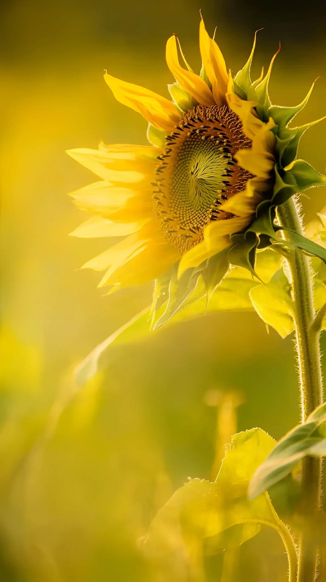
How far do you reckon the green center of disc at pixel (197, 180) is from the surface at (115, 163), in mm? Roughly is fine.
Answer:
53
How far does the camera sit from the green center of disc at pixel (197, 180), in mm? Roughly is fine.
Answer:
433
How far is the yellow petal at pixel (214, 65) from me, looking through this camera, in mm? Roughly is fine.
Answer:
413
